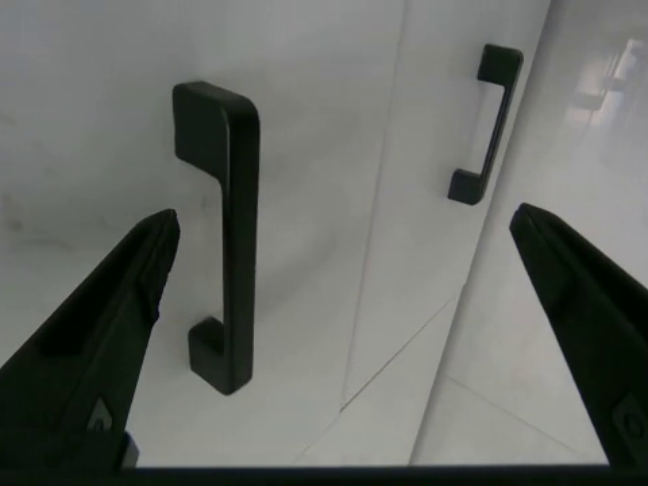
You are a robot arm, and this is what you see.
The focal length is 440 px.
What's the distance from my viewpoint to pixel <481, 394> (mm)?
It's roughly 595 mm from the lens.

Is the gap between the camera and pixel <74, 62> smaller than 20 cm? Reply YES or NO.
YES

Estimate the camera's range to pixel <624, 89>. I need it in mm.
It's 392 mm away.

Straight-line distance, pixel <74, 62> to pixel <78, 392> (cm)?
That's roughly 7 cm.

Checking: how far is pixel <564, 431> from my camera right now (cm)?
Roughly 54 cm from the viewpoint.

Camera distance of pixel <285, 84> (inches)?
About 6 in.

